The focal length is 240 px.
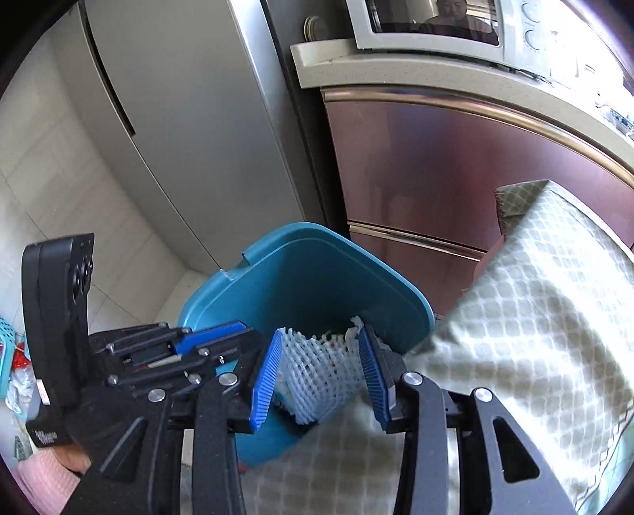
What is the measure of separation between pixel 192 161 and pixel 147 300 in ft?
3.255

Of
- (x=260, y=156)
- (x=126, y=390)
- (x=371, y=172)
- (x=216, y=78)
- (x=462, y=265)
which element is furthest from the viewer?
(x=462, y=265)

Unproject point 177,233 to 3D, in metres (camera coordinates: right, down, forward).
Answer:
(-0.622, -0.184, 0.933)

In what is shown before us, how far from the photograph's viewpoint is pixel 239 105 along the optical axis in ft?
1.062

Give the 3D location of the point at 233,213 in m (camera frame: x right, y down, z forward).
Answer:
(-0.231, -0.167, 0.616)

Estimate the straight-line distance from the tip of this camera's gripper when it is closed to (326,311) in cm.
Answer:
22.0

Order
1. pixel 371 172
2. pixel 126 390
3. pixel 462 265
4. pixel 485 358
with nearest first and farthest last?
pixel 126 390, pixel 485 358, pixel 371 172, pixel 462 265

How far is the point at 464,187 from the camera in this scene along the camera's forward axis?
371 millimetres

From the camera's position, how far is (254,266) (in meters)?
0.267

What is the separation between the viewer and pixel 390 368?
0.086 m

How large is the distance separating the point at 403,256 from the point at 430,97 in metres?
0.409

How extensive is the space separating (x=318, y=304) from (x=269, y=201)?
0.284 meters

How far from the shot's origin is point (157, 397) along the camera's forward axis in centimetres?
6.3

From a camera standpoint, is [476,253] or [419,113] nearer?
[419,113]

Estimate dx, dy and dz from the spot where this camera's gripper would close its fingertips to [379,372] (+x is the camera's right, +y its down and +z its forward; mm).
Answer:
(21, 0, -45)

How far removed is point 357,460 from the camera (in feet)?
0.291

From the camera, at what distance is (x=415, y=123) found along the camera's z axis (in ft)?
1.051

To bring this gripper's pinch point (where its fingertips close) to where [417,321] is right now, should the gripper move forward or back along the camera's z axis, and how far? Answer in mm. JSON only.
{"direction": "forward", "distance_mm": 70}

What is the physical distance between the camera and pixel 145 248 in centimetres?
103.9

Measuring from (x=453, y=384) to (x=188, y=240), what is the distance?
3.551 ft

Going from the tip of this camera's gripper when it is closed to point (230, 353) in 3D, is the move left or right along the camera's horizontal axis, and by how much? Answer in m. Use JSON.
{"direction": "left", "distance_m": 0.055}

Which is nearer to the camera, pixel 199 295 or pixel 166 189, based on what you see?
pixel 199 295

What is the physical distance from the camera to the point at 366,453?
0.090m

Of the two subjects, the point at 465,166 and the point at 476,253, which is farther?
the point at 476,253

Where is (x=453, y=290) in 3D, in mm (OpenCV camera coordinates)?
(384, 44, 616)

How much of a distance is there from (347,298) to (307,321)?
0.089 m

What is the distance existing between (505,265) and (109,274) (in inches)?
54.01
